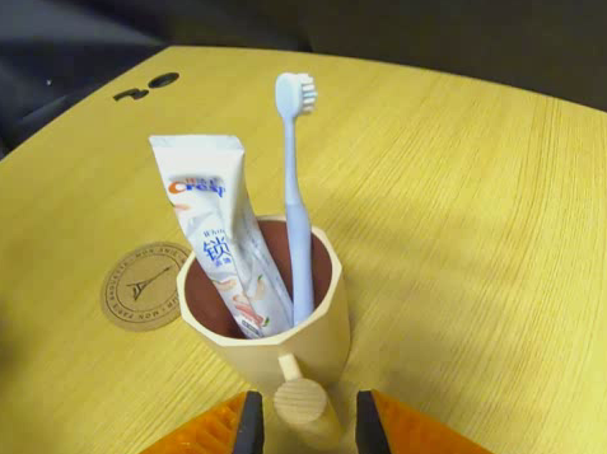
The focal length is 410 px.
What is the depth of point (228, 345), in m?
0.16
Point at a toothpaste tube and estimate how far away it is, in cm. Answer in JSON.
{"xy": [199, 159], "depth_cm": 15.8}
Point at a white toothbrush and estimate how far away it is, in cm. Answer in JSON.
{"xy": [294, 85], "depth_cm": 16.3}
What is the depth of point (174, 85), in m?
0.57
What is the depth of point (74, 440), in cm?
21.5
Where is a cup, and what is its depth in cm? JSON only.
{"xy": [312, 343], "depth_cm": 17.3}
